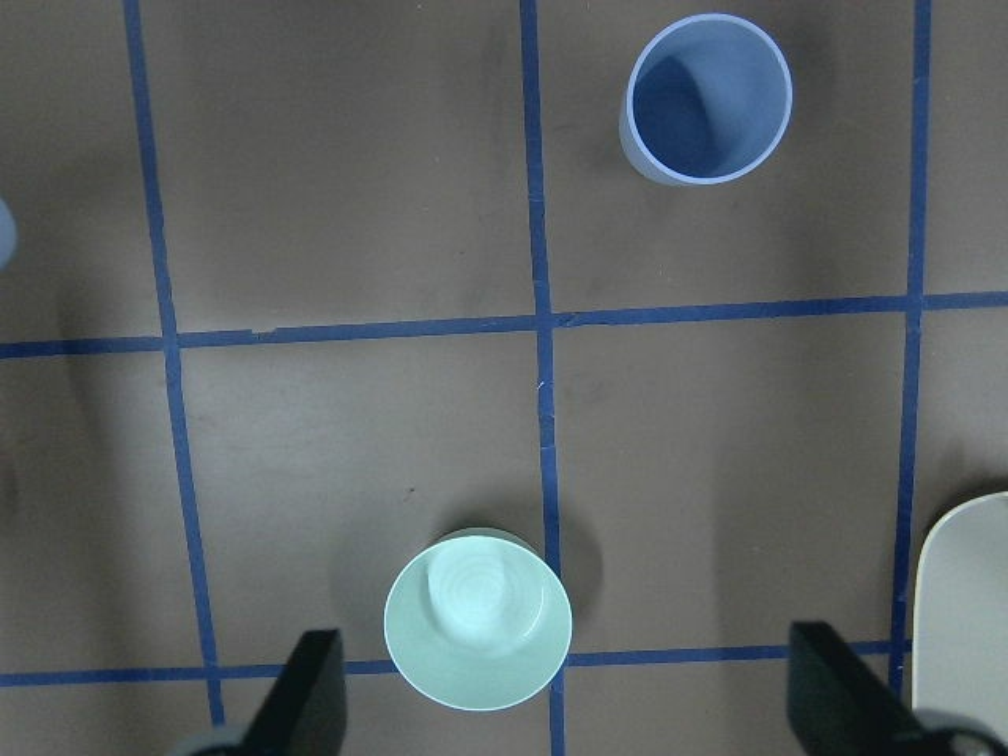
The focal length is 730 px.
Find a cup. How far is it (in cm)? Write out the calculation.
Location: (478, 610)
Edge pixels: (416, 557), (539, 689)
Apparent size = √((539 − 416)² + (689 − 557)²) = 180 px
Real size ≈ 11.6 cm
Depth = focal length × real size ÷ apparent size = 730 × 11.6 ÷ 180 = 47.0 cm
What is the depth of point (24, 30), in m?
0.45
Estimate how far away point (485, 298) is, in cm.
47.1
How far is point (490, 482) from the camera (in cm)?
49.3
